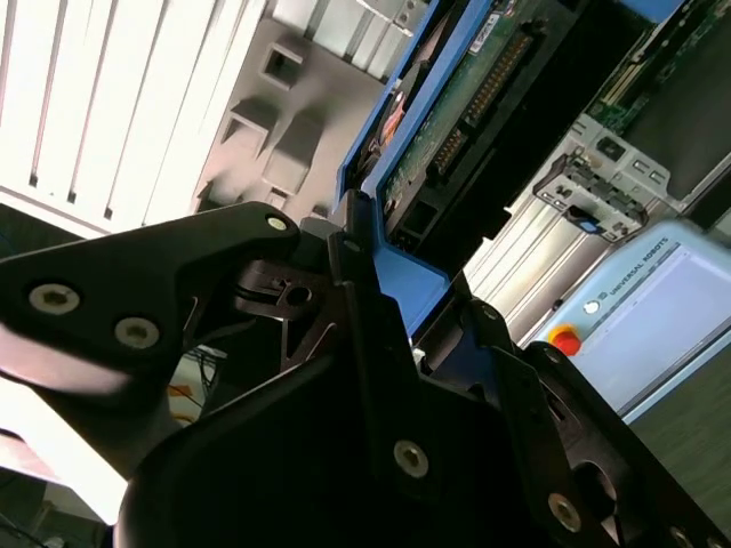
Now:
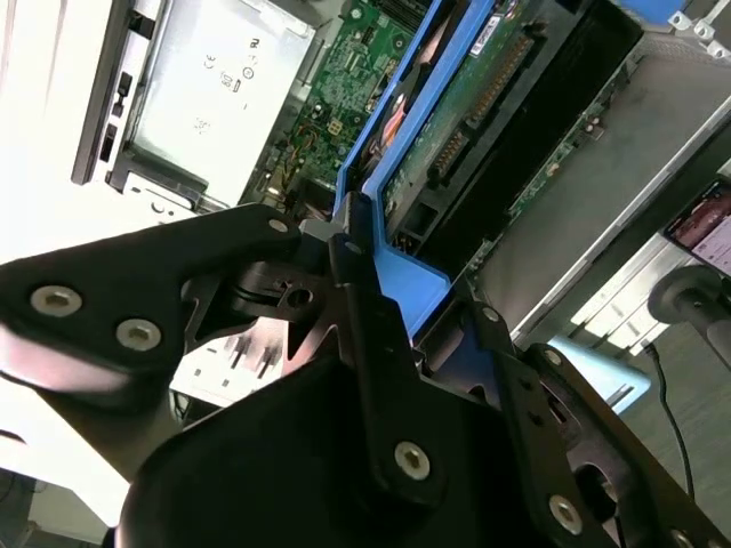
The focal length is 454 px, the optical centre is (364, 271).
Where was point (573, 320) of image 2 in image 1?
hidden
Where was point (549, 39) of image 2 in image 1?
moved
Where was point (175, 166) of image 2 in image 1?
out of view
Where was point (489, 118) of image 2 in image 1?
moved
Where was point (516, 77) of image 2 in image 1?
moved
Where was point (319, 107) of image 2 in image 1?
out of view
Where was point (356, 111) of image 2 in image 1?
out of view
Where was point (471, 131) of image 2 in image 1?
moved
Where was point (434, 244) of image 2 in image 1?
moved
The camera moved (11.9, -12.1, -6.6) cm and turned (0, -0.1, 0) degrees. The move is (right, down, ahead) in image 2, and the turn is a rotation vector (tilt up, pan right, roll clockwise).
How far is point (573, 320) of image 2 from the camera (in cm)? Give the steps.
Match in image 1: hidden, so can't triangulate
Estimated depth ~ 56.2 cm
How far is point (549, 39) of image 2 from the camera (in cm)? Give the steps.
Match in image 1: it moved, so can't triangulate
Estimated depth ~ 11.1 cm
